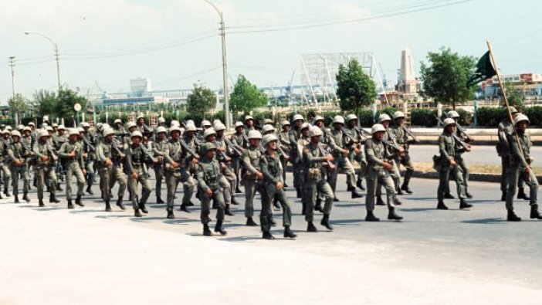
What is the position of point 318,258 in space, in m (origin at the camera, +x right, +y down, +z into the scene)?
(0.63, 1.40, 10.10)

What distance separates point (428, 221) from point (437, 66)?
129ft

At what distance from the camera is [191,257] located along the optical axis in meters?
10.5

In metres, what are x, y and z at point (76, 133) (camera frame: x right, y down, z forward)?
(-4.92, -0.49, 19.31)

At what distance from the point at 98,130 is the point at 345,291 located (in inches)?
510

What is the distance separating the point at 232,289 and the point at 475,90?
51.9 m

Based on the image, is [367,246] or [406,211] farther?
[406,211]

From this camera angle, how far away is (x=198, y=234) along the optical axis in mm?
13336

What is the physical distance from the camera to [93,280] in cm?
917

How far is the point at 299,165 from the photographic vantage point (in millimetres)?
17062

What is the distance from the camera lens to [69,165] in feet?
59.7

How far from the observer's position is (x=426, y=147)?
34.3m

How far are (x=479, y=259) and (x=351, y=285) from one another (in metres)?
2.47

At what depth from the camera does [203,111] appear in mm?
69750

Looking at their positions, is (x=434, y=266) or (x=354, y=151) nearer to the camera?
(x=434, y=266)

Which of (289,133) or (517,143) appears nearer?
(517,143)

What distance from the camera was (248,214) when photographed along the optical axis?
14.0 meters

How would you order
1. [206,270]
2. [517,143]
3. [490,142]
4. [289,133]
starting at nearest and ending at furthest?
[206,270]
[517,143]
[289,133]
[490,142]

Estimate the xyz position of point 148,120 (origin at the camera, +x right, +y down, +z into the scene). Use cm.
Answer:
(-1168, -310, 7281)

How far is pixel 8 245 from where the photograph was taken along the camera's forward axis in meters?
12.3

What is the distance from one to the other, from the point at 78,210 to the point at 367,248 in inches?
342

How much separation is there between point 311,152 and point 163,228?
11.2 feet

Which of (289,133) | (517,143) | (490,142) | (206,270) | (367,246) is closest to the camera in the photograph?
(206,270)
